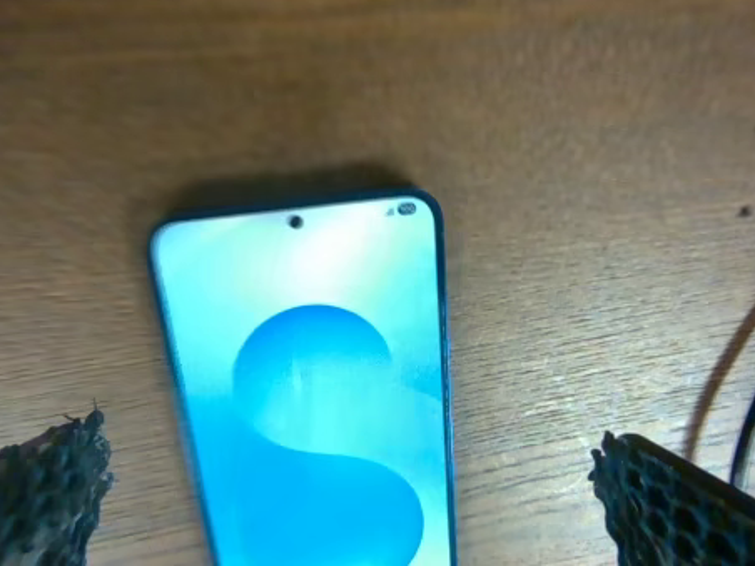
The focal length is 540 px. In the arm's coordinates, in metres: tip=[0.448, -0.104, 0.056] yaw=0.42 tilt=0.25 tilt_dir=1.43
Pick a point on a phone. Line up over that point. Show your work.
Phone: at (303, 284)
Going straight down, the gripper lands at: (331, 345)
Gap right in the picture ≈ -0.007 m
Gap up in the picture ≈ 0.018 m
Picture right, in the arm's axes = (cos(yaw), sin(yaw)) = (cos(0.42), sin(0.42)) = (0.913, 0.408)
Picture up, in the arm's axes = (-sin(yaw), cos(yaw)) = (-0.408, 0.913)
Move = gap right · picture right + gap up · picture up = -0.007 · (0.913, 0.408) + 0.018 · (-0.408, 0.913) = (-0.014, 0.014) m
Target = tip + move = (0.448, -0.104) + (-0.014, 0.014) = (0.434, -0.090) m
Length of the move = √((-0.014)² + 0.014²) = 0.01980 m
Lined up to begin with (within 0.02 m)? 0.01980 < 0.02, so yes
